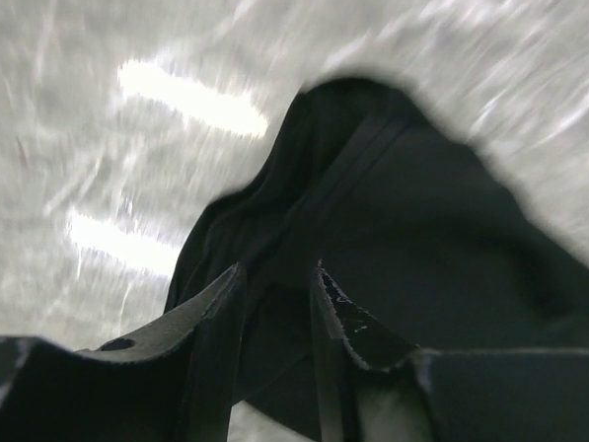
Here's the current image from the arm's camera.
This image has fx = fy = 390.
Pick the farther one: the spot at pixel (567, 178) or the spot at pixel (35, 10). the spot at pixel (567, 178)
Guess how far the spot at pixel (59, 370) is from the lens. In cm, please. No need to be exact. Don't use digits. four centimetres
distance from camera to the spot at pixel (359, 232) (cm)? No need to be exact. Don't use digits. eighteen centimetres
Range to the spot at pixel (238, 206) (cm)? No need to be exact. Don't use digits. nineteen centimetres
Tell me the distance from the camera to the spot at pixel (517, 67). In cm, please. No need to be exact. Don't use digits. twenty centimetres
